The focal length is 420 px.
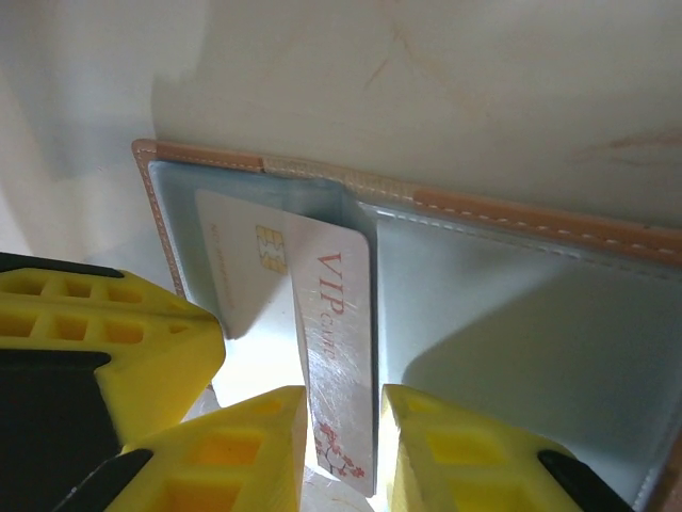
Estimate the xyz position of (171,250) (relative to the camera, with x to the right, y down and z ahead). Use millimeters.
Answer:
(-56, -2, 139)

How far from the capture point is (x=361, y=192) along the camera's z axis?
8.6 cm

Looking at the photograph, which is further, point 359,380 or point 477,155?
point 359,380

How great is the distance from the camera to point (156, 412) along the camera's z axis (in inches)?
4.19

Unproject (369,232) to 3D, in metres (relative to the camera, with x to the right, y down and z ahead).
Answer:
(0.006, -0.005, 0.086)

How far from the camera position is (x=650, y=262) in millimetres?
59

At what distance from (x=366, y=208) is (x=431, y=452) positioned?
0.046 m

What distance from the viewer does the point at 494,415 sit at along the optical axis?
0.087 meters

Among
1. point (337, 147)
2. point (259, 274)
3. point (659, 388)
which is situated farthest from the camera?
point (259, 274)

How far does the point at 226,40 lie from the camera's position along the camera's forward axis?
0.096 m

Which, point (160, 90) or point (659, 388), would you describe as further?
point (160, 90)

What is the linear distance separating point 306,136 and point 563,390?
7.2 cm

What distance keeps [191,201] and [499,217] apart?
8.3 centimetres

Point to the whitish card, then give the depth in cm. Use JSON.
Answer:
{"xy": [330, 352], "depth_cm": 10.4}

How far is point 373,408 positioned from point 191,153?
0.086 metres

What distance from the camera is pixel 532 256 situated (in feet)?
0.224

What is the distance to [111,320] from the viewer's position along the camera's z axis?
0.110 m

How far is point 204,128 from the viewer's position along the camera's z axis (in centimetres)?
11.5
